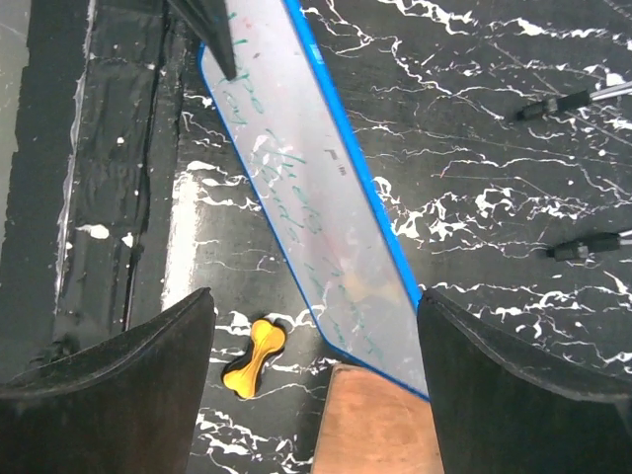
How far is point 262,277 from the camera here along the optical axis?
0.432 meters

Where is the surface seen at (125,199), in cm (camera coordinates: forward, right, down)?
(42.1, -18.6, -3.6)

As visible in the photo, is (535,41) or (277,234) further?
(535,41)

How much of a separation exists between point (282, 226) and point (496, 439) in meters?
0.319

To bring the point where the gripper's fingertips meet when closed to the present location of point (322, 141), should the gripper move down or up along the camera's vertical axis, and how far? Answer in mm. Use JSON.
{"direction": "up", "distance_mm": 75}

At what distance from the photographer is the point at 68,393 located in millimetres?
62

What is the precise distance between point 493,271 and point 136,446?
431 millimetres

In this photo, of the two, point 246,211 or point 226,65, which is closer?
point 226,65

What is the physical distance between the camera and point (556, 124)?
0.455m

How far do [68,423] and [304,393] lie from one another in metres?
0.400

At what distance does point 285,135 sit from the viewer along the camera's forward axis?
0.295m

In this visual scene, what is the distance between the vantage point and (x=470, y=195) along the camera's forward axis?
448 mm

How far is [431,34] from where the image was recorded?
440mm

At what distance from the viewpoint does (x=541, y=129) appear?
454 millimetres

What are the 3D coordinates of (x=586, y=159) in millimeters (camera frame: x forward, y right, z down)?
(458, 294, -84)

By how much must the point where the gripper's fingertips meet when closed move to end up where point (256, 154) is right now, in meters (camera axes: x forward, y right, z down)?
(0.214, -0.045, -0.089)

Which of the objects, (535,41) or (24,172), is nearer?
(24,172)

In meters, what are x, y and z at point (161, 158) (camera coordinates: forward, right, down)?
(0.424, -0.152, -0.077)

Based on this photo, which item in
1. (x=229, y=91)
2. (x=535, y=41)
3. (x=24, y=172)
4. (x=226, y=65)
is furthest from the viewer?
(x=535, y=41)

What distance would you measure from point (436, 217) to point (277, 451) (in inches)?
11.52

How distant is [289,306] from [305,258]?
81 millimetres

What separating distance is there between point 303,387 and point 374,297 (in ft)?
0.641

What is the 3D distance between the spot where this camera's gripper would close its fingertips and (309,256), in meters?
0.217

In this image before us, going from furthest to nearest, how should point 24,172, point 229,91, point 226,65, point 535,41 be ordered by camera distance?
point 535,41, point 24,172, point 229,91, point 226,65

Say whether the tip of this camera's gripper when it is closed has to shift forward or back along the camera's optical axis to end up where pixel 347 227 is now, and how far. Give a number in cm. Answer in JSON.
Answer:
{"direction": "forward", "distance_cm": 12.7}

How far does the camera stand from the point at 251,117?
0.334m

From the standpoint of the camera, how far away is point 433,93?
1.449 ft
